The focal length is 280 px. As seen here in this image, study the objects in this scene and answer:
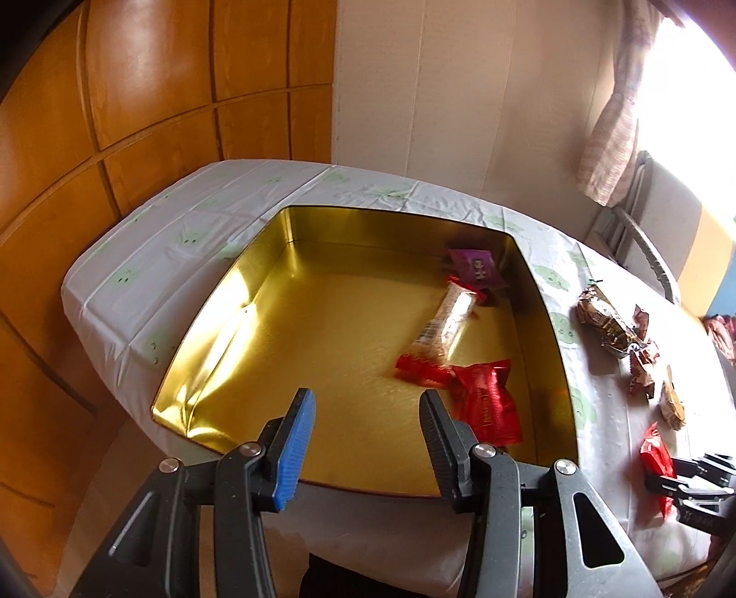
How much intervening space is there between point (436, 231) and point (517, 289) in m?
0.11

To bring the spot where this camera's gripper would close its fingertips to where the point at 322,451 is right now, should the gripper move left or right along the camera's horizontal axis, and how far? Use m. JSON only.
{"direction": "left", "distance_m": 0.030}

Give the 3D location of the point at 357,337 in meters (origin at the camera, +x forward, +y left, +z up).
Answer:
(0.246, 0.007, -0.014)

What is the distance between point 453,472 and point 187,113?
0.88 metres

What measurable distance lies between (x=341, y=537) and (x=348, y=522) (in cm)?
1.2

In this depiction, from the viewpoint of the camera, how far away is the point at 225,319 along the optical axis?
229 mm

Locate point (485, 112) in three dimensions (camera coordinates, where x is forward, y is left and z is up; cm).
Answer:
(90.5, -52.2, 91.6)

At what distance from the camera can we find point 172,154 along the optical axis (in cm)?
51.6

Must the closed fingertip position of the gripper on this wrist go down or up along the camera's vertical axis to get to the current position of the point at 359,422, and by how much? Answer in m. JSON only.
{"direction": "down", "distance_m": 0.038}

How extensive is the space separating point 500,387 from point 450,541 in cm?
12.1

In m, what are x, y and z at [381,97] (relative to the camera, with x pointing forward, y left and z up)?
(1.017, -0.075, 1.048)

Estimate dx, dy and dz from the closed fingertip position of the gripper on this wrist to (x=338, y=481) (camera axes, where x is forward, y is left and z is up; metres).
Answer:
(0.037, 0.018, -0.072)

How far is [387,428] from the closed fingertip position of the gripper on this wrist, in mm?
77

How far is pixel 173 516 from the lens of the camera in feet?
0.15

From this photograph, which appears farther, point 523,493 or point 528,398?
point 528,398

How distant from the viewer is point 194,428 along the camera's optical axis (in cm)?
17.7

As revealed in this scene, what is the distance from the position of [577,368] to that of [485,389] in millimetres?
137

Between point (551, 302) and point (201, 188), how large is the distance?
2.119 feet

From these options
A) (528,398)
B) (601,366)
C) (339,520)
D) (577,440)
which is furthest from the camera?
(601,366)

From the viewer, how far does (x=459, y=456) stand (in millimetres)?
74

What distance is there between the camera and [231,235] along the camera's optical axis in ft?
1.14

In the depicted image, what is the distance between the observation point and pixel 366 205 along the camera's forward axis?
405 millimetres

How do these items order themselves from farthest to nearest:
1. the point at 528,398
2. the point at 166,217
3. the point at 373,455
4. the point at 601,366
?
the point at 166,217, the point at 601,366, the point at 528,398, the point at 373,455

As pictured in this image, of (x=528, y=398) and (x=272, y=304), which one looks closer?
(x=528, y=398)

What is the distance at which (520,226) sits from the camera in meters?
0.41

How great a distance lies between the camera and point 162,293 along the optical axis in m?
0.27

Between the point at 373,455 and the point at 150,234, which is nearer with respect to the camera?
the point at 373,455
